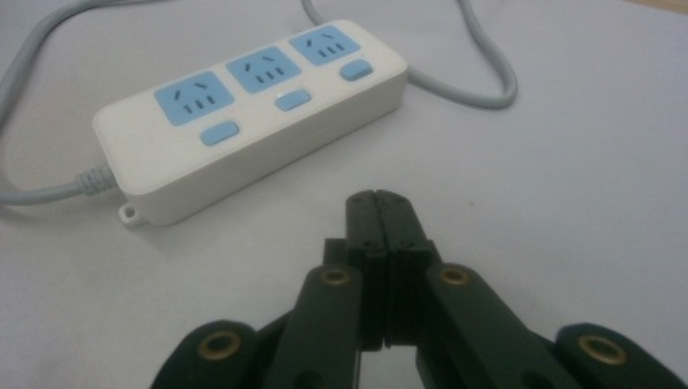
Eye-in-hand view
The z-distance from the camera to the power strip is 0.174 m.
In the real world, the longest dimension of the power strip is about 0.163 m.
